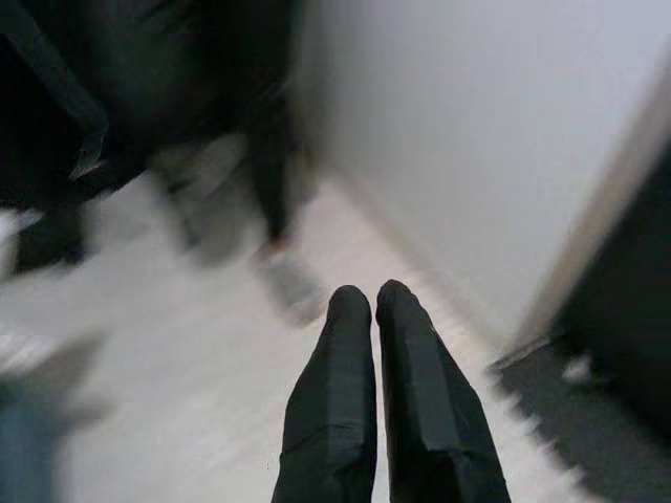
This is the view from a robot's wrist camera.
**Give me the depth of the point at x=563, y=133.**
620 millimeters.

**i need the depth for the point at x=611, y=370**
828 millimeters.

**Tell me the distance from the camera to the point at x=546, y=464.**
782 millimeters.

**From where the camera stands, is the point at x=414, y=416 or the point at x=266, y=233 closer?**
The point at x=414, y=416.

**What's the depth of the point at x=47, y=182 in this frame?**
964 millimeters.

